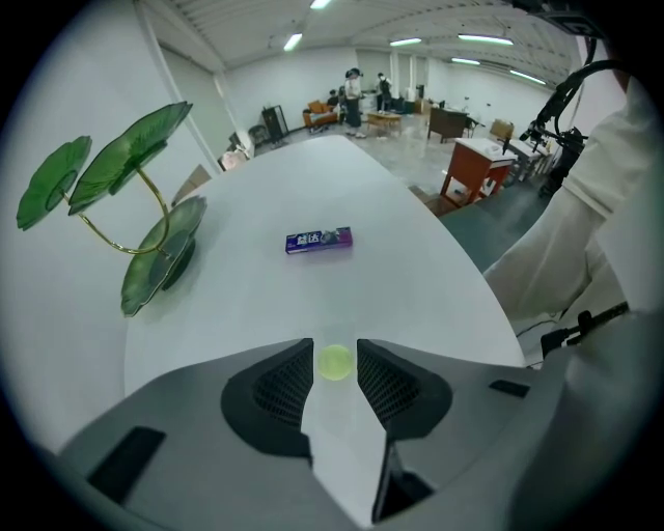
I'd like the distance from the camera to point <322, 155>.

Approx. 32.3 cm

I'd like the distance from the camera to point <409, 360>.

Approx. 6.8 cm

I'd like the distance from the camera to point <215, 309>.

Approx. 15.7 cm

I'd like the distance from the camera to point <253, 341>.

Approx. 13.4 cm

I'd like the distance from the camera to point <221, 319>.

Approx. 15.0 cm

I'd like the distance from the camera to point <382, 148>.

Approx. 254.2 cm

